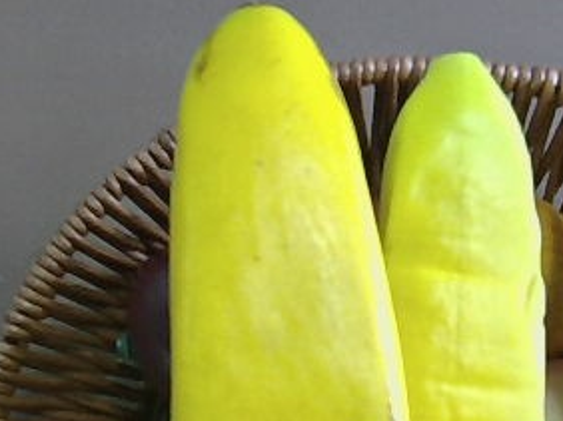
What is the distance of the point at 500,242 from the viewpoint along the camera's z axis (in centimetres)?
19.4

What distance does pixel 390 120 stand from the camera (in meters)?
0.25

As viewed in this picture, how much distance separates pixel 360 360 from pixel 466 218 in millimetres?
74

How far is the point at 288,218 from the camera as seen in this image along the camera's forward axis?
0.14 m

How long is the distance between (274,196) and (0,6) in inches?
7.37

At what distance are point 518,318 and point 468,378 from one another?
1.6cm

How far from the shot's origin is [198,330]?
0.442 feet

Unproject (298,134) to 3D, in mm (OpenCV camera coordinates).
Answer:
(3, -12, 144)

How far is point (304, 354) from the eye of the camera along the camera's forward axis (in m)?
0.13

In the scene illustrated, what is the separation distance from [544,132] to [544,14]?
59 millimetres

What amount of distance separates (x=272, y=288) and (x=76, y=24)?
0.18m

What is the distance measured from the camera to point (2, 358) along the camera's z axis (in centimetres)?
23.6

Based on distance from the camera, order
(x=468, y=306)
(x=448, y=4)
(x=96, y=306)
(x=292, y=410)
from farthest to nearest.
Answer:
(x=448, y=4) > (x=96, y=306) > (x=468, y=306) > (x=292, y=410)

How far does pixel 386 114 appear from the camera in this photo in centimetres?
24.7

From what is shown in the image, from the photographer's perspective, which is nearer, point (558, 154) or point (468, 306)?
point (468, 306)

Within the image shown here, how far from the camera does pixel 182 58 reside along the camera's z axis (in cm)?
29.2

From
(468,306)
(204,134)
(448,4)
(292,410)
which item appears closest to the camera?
(292,410)

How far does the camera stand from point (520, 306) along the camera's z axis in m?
0.19

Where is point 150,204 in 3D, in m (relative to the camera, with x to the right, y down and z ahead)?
(-0.035, -0.002, 0.247)

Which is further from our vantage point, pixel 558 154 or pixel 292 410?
pixel 558 154

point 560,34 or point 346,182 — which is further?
point 560,34

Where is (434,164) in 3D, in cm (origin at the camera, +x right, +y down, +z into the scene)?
(3.2, -1.0, 20.0)

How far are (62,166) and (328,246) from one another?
0.559ft
